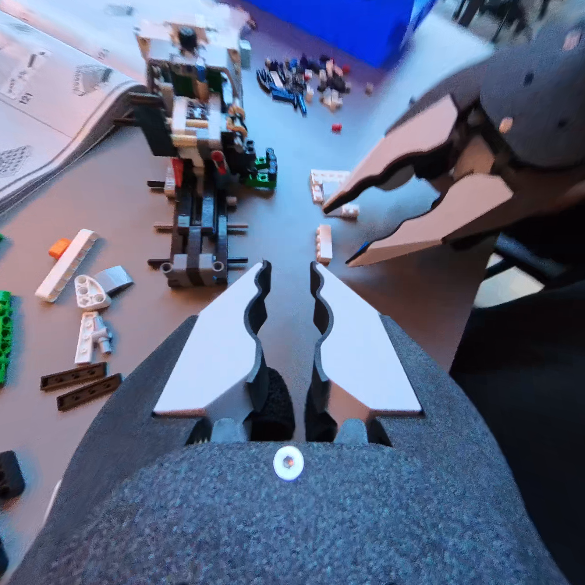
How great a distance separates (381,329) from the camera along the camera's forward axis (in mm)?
89

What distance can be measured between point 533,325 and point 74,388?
33.3cm

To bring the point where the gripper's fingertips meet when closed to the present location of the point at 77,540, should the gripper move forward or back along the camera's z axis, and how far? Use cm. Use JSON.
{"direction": "back", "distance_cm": 11.2}

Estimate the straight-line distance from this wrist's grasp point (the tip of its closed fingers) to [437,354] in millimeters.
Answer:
134

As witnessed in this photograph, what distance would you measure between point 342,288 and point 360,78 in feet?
1.129

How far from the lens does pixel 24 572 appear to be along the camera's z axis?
40 mm

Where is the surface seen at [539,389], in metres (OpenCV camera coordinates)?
(0.167, 0.066, 0.166)

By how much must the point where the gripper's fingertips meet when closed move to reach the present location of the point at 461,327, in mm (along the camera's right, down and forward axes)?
(140, 43, 50)

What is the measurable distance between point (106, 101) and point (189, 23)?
93 millimetres

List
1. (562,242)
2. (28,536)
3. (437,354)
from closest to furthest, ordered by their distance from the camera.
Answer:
(28,536) < (437,354) < (562,242)

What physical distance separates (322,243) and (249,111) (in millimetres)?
175

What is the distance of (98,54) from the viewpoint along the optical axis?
0.773 feet

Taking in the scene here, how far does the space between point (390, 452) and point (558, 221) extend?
27.6 centimetres

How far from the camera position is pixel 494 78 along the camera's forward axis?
0.454 feet

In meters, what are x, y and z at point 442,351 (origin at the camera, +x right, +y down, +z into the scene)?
(0.117, 0.046, 0.192)

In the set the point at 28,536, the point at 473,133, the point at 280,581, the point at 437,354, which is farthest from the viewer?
the point at 437,354

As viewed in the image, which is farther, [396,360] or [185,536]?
[396,360]

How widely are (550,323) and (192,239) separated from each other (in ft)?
0.922

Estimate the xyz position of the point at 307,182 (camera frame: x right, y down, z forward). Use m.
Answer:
(0.014, -0.105, 0.234)

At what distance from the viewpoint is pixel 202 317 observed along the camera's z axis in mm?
94

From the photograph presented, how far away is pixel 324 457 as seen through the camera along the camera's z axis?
0.051 meters

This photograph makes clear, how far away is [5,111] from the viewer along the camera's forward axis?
200 mm

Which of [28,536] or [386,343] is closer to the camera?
[386,343]

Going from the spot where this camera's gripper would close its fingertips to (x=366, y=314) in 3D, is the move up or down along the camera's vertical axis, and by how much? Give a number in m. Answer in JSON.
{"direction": "down", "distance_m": 0.023}

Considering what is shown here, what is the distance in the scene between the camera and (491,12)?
7.318ft

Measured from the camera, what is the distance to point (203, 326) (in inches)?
3.53

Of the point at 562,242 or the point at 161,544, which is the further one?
the point at 562,242
